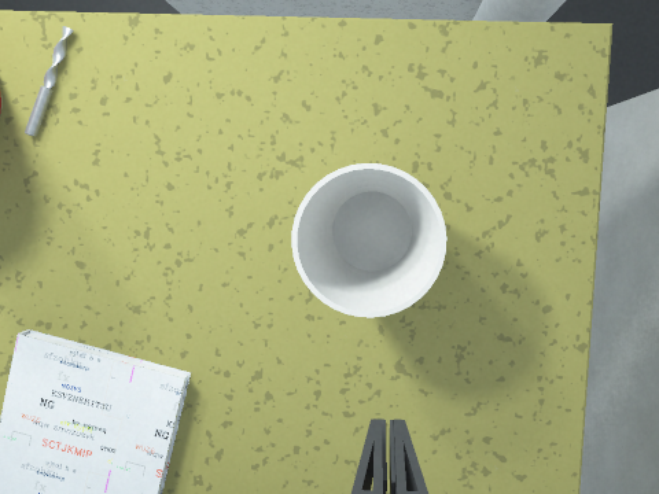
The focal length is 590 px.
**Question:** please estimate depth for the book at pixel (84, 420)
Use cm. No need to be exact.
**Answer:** It's 41 cm away.

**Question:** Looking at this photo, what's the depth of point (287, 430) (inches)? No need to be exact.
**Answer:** Its depth is about 16 in.

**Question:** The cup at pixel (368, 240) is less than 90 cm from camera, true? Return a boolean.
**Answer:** true

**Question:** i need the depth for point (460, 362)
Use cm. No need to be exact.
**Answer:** About 40 cm from the camera.

